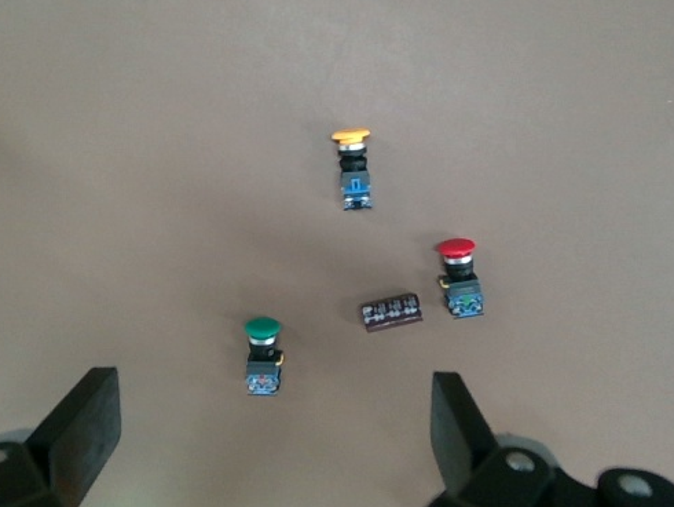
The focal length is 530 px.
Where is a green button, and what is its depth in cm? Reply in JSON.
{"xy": [264, 327], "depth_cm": 57.2}
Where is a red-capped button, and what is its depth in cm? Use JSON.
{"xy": [454, 250], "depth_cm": 55.4}
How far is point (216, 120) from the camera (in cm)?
57.2
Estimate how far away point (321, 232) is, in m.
0.581
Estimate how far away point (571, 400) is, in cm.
58.6
